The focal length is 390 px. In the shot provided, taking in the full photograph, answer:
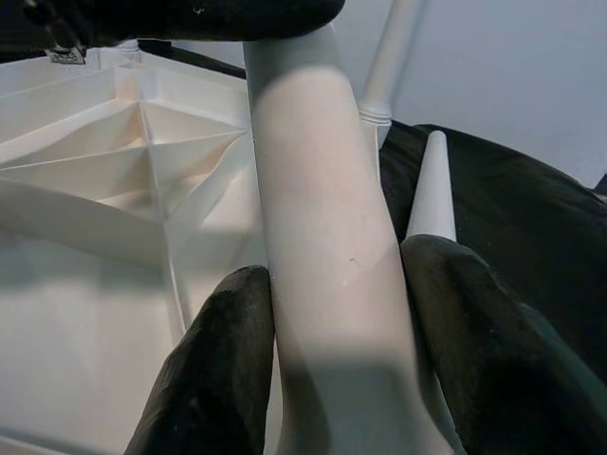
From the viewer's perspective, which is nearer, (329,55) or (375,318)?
(375,318)

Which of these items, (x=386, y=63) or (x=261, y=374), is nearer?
(x=261, y=374)

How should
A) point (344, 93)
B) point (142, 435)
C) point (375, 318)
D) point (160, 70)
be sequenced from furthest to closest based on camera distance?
point (160, 70) → point (344, 93) → point (375, 318) → point (142, 435)

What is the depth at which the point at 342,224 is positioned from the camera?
0.090m

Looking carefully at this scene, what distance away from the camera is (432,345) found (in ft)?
0.250

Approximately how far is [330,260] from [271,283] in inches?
0.68

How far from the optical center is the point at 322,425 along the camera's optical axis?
75 mm

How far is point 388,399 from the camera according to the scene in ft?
0.237

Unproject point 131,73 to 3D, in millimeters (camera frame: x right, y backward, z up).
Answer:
(-178, -392, 154)

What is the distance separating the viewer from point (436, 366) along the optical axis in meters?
0.075

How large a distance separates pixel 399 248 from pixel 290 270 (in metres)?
0.031

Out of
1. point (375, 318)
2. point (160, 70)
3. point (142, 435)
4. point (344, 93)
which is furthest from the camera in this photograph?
point (160, 70)

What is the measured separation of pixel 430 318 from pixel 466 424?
20 millimetres

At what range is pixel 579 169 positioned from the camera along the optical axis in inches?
22.84

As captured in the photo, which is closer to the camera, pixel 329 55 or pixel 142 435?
pixel 142 435

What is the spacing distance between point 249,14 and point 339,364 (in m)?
0.081

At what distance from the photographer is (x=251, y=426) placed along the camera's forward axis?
0.216ft

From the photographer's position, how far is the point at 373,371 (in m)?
0.075

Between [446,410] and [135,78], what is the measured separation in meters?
0.423

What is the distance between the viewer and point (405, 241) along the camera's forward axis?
3.96 inches

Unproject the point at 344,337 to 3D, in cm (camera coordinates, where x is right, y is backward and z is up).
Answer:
(0.8, -7.8, -2.3)

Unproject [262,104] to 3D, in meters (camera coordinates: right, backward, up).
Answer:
(-0.012, -0.110, 0.034)
